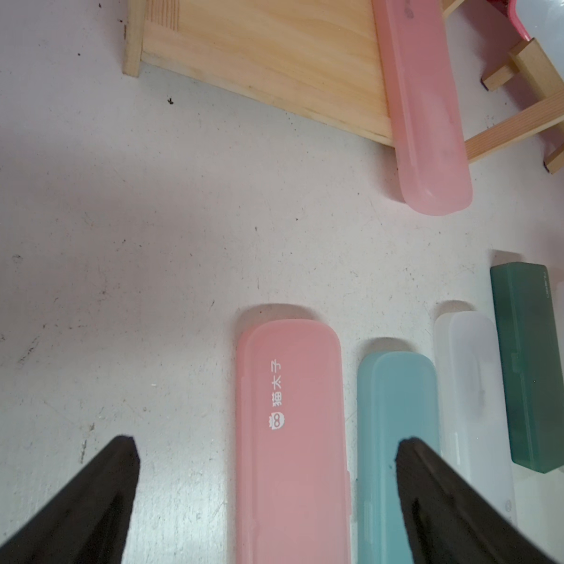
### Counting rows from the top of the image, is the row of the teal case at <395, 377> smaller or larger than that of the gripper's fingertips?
smaller

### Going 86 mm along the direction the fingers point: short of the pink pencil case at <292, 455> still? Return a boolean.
false

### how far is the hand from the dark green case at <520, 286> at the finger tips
approximately 362 mm

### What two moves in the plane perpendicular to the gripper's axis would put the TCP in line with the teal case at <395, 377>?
97 mm right and 87 mm down

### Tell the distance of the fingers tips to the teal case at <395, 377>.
approximately 179 mm

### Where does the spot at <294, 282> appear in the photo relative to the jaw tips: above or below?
above

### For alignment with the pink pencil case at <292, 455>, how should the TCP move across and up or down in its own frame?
13 mm right and 92 mm down

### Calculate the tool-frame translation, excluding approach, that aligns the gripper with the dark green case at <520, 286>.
267 mm right and 72 mm down

